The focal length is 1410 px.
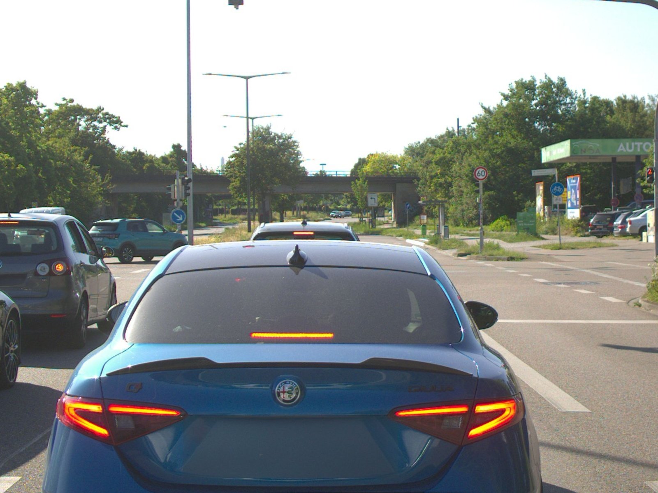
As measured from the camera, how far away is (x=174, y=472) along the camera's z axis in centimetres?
464

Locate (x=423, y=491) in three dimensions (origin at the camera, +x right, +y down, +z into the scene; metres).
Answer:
(0.31, 0.80, 4.59)

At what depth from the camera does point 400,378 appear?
4.56m

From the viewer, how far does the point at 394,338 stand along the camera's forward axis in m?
5.00

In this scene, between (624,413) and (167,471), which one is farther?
(624,413)

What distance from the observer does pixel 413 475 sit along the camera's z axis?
459 cm

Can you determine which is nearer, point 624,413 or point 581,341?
point 624,413

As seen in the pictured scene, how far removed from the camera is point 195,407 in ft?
15.0

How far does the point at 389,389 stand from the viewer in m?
4.58

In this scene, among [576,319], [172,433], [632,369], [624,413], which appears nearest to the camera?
[172,433]

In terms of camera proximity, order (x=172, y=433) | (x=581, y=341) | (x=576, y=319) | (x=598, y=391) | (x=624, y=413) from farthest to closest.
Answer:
1. (x=576, y=319)
2. (x=581, y=341)
3. (x=598, y=391)
4. (x=624, y=413)
5. (x=172, y=433)

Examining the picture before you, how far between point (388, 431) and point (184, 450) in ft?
2.22

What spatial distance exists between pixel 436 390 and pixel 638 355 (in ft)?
39.6

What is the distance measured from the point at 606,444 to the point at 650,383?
12.6 ft

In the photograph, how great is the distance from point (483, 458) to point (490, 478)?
0.07 m

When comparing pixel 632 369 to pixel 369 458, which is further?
pixel 632 369

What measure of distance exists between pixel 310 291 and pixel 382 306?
0.88 ft

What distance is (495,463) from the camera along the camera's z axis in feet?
15.2

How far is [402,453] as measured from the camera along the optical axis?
4.60 m

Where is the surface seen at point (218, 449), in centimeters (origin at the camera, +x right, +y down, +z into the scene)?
(-35, 64, 445)

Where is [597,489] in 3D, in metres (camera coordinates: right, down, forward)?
(1.55, 1.39, 8.12)

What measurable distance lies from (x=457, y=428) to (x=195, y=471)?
2.86 ft

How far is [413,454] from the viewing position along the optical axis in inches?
181
